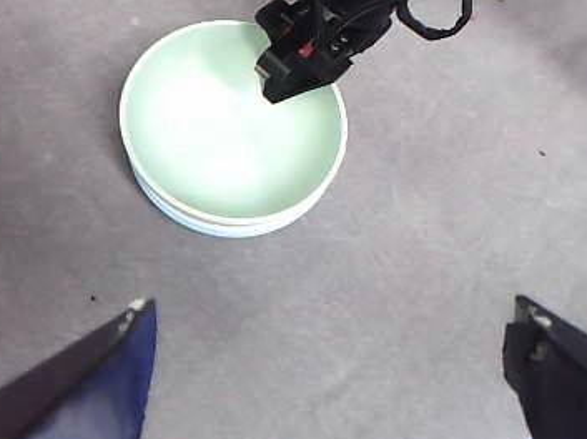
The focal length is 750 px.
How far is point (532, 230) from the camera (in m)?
0.567
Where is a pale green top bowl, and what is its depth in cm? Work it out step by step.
Position in the image: (233, 158)
Edge pixels: (141, 59), (316, 197)
Span in pixels = sqrt((316 - 141)^2 + (197 - 59)^2) = 223 px
Physical span: about 14.7 cm
Distance from the camera = focal length * physical span / span in pixels = 750 * 14.7 / 223 = 49.4 cm
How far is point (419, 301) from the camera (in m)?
0.524
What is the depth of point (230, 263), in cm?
51.1
